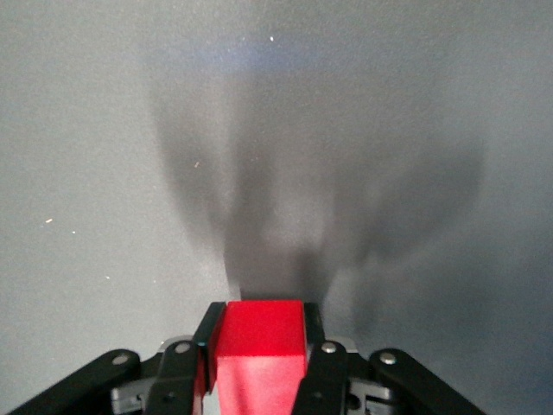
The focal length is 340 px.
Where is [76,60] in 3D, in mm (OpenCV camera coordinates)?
(-79, -58, 130)

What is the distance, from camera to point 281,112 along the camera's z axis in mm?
135

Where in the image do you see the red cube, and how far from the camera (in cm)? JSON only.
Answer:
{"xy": [257, 351], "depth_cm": 11.9}

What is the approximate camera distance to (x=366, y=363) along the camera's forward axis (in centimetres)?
11.4

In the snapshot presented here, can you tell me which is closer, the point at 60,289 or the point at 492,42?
the point at 492,42

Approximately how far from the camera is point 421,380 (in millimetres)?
98

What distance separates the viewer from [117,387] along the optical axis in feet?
0.335

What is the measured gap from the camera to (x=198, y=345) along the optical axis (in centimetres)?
12.1

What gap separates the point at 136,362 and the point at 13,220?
0.101 m

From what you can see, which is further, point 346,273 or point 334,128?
point 346,273

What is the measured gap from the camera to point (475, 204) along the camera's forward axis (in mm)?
146

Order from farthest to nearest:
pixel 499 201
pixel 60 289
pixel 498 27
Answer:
1. pixel 60 289
2. pixel 499 201
3. pixel 498 27

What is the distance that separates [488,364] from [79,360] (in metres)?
0.225

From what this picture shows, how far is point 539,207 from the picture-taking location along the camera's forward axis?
145 mm

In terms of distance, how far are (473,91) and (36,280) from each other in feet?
0.717

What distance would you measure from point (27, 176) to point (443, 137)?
0.181 metres

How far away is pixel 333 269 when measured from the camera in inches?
6.29

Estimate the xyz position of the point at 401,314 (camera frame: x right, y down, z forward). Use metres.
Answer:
(0.062, 0.053, 0.168)
